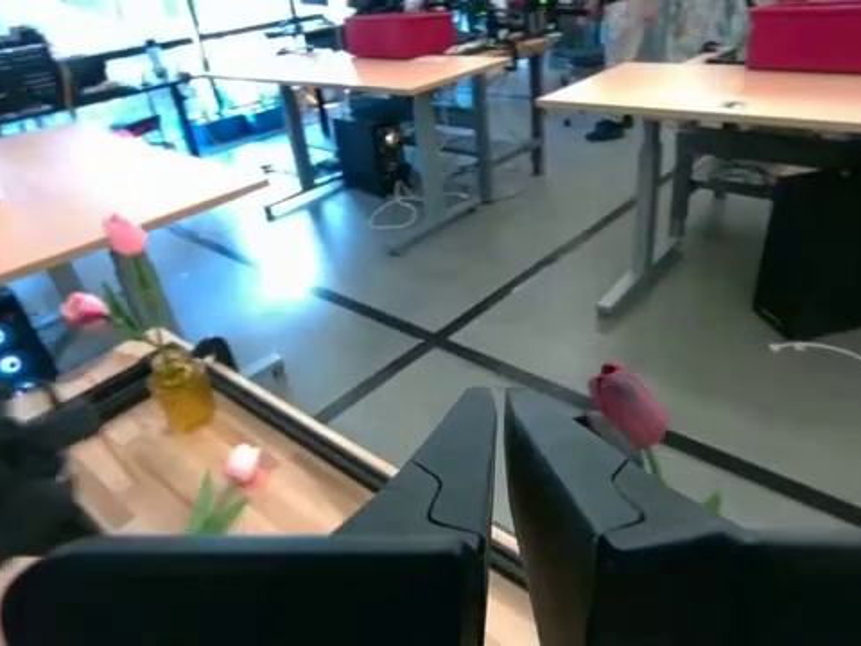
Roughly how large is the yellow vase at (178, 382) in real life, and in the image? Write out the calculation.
Real size ≈ 11.7 cm
Edge pixels: (162, 349), (200, 426)
Apparent size = sqrt((200 - 162)^2 + (426 - 349)^2) = 86 px
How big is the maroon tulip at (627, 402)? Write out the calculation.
Real size ≈ 4.6 cm
Edge pixels: (601, 374), (661, 440)
Apparent size = sqrt((661 - 601)^2 + (440 - 374)^2) = 89 px
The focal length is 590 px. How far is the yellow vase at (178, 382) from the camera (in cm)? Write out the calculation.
Depth = focal length * real size / apparent size = 590 * 11.7 / 86 = 80.3 cm
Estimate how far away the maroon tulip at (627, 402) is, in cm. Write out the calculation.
Depth = focal length * real size / apparent size = 590 * 4.6 / 89 = 30.5 cm
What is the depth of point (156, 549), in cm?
3.4
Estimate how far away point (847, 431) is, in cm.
175.1
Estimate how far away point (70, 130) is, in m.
2.709
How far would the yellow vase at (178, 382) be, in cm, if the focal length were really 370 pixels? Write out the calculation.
Depth = focal length * real size / apparent size = 370 * 11.7 / 86 = 50.3 cm
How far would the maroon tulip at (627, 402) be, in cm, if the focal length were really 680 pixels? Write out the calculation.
Depth = focal length * real size / apparent size = 680 * 4.6 / 89 = 35.1 cm
